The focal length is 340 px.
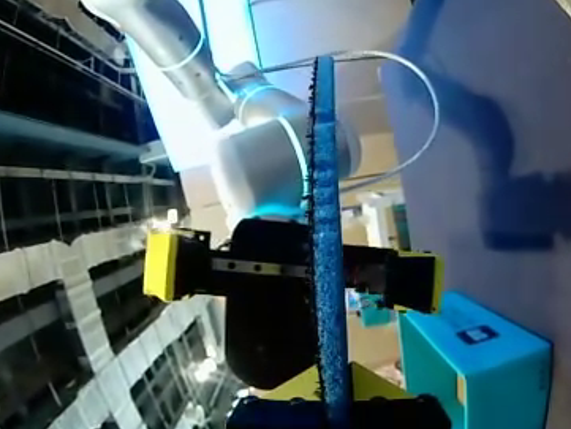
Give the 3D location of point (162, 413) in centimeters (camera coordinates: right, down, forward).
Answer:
(-235.8, 344.9, 493.3)

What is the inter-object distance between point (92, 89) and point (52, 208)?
2241 millimetres

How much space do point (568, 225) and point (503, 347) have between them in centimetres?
18.9

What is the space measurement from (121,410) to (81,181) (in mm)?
3646

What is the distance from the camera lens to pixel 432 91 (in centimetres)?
58.3

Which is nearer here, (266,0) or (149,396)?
(266,0)

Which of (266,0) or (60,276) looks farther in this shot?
(60,276)

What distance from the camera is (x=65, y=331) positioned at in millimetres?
3934

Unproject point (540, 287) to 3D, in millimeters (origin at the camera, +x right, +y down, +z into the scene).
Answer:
(335, 94, 343)

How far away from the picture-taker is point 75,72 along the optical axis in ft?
14.925

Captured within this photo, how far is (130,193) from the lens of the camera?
5916mm

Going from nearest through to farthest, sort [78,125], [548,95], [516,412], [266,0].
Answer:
[548,95] → [516,412] → [266,0] → [78,125]

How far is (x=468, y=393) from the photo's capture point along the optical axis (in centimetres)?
31.5

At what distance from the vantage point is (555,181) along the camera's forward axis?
0.291 meters

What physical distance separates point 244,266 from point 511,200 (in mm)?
404

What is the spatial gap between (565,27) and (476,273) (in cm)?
46.1

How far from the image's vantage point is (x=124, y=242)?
5430 mm

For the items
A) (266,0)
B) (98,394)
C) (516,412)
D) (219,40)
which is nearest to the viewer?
(516,412)

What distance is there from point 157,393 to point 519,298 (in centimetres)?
614.6

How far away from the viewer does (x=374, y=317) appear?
1.797 metres

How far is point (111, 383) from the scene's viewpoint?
415.5 cm

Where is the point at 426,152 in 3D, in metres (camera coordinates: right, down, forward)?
(0.326, -0.150, 0.727)
